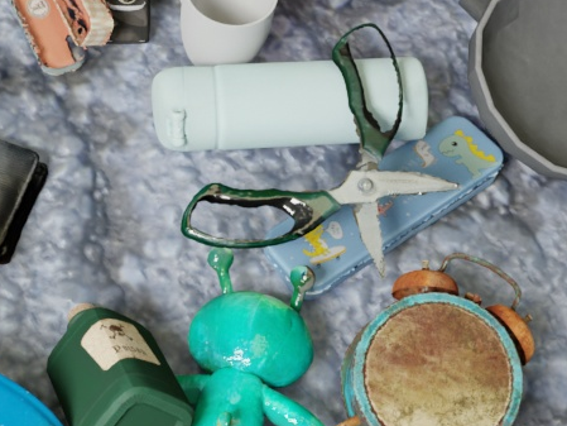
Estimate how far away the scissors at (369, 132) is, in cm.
83.4
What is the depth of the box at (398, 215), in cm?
88.6
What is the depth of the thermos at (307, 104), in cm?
88.9
